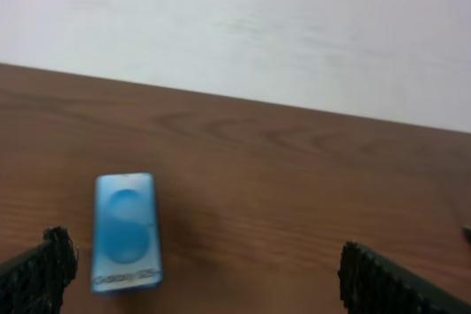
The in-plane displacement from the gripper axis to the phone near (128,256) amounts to 9.0 centimetres to the left and 17.5 centimetres down.
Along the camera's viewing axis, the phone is 32.7 centimetres out.
